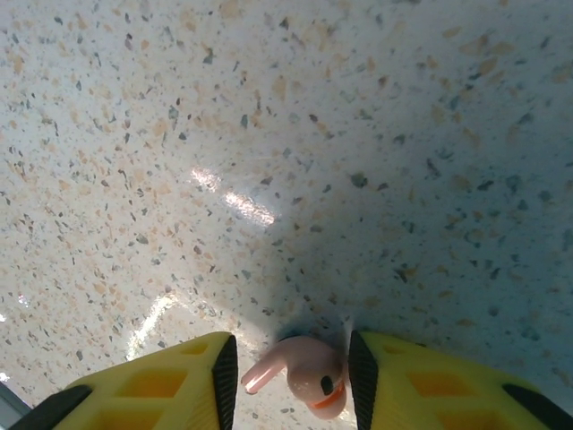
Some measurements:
> Under 11 centimetres from the camera, the salmon earbud at (309, 379)? Return a boolean.
True
> Which is further into the scene, the point at (271, 219) or the point at (21, 188)?
The point at (21, 188)
> How far from the salmon earbud at (309, 379) is the point at (322, 306)? Measure in centimeters.
1.8 centimetres
> I want to know how far the point at (60, 225) is from the camera. Measure in centimeters.
12.2 centimetres
> Depth estimate for the point at (214, 140), please. Measure in centimeters.
8.9 centimetres
